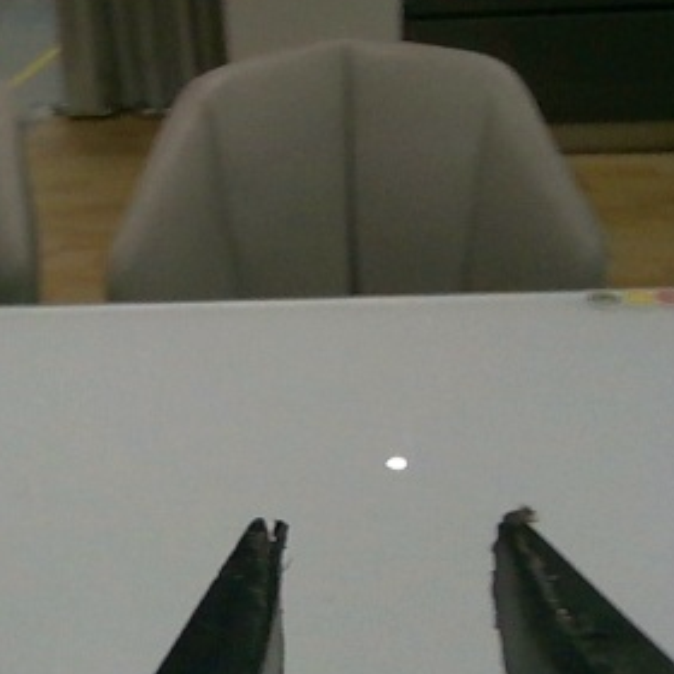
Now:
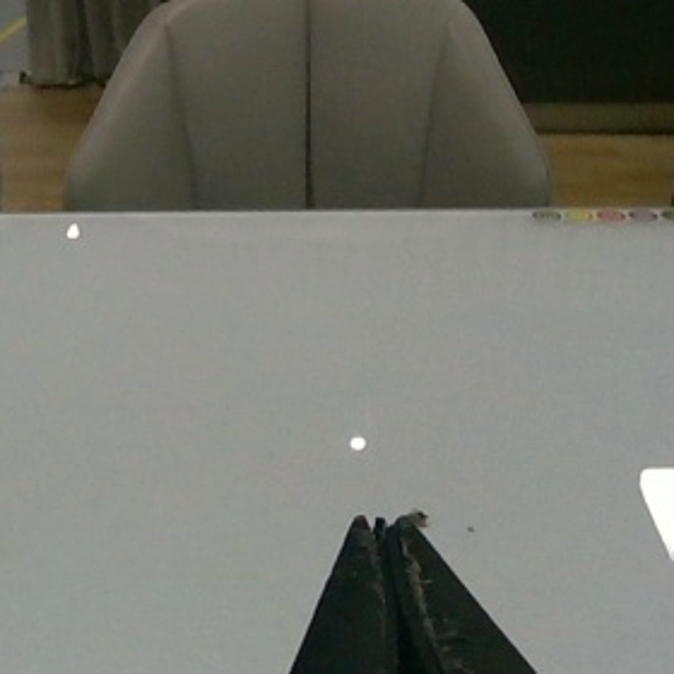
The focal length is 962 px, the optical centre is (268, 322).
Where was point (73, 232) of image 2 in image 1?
[117, 326]
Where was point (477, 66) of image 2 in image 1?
[524, 133]
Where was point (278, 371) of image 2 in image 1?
[331, 492]
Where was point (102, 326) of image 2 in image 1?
[148, 437]
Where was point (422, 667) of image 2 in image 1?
on the gripper
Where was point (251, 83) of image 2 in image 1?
[292, 156]
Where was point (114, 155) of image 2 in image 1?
[154, 238]
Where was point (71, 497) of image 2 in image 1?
[124, 650]
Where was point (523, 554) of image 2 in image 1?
out of view
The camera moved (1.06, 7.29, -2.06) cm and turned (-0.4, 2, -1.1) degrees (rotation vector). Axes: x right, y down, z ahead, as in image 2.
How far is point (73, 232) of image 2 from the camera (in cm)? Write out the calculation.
Same point in image 1: (117, 326)
Lens distortion: small
With the camera's turn undone = (117, 326) rotated by (0.4, -2, 1.1) degrees = (82, 316)
Parallax in y = 316 - 232 = 84 px
Pixels from centre = 316 - 322 = -6 px
Depth = (focal length * move down - pixels from centre * move ahead) / parallax = (962 * 7.29 - (-6) * (-2.06)) / 84 = (7012.98 - 12.36) / 84 = 7000.62 / 84 = 83.3 cm
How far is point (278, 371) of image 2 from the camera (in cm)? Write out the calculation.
Same point in image 1: (331, 492)
Lens distortion: small
With the camera's turn undone = (331, 492) rotated by (0.4, -2, 1.1) degrees = (294, 486)
Parallax in y = 486 - 371 = 115 px
Pixels from centre = 486 - 322 = 164 px
Depth = (focal length * move down - pixels from centre * move ahead) / parallax = (962 * 7.29 - 164 * (-2.06)) / 115 = (7012.98 - (-337.84)) / 115 = 7350.82 / 115 = 63.9 cm
